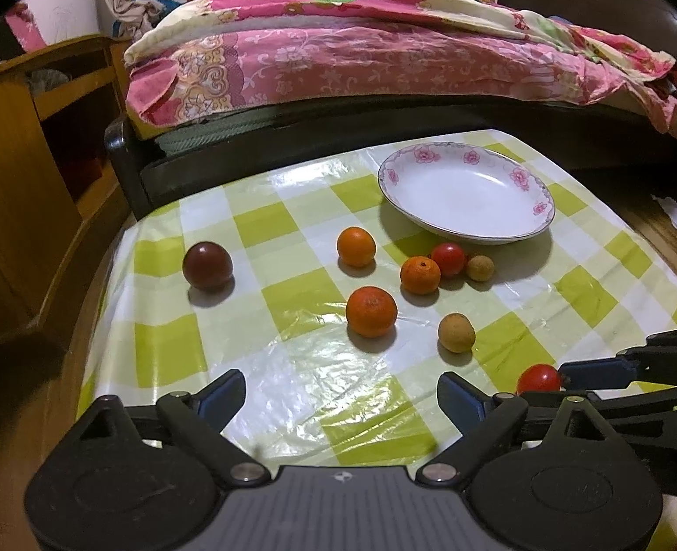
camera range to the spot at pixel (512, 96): 42.4 cm
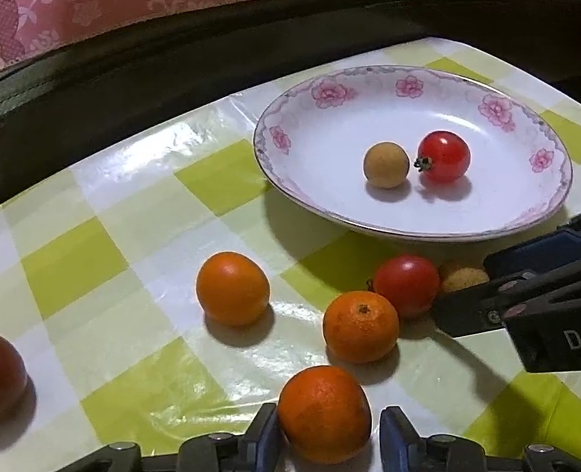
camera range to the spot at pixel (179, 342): 19.2 cm
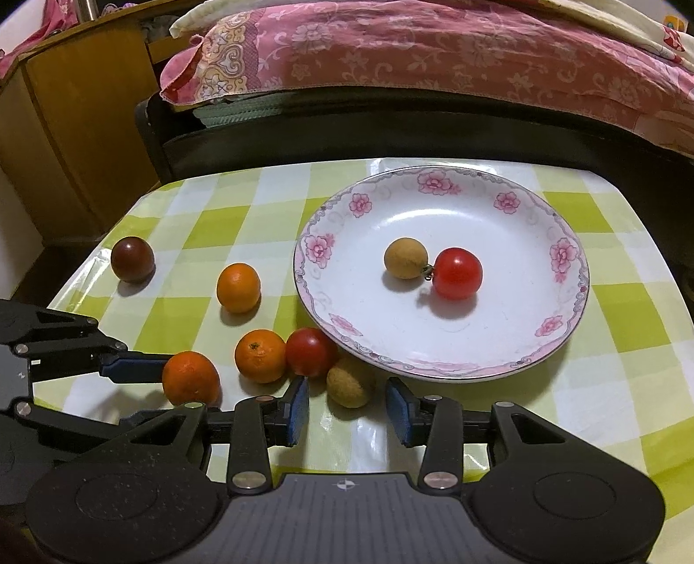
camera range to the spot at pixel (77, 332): 13.5 cm
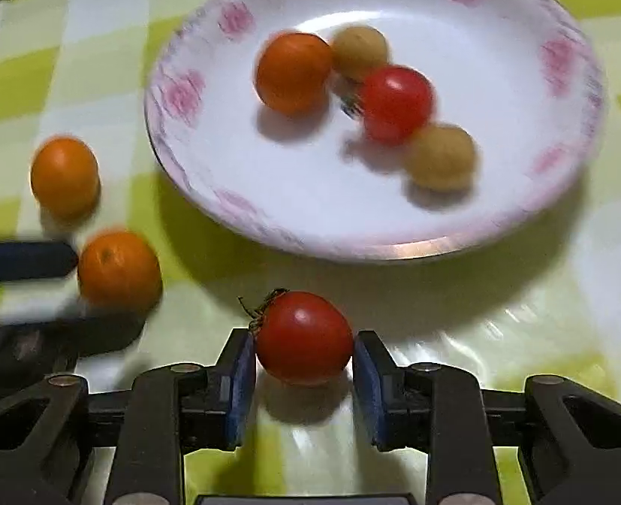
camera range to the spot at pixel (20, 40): 29.5 cm
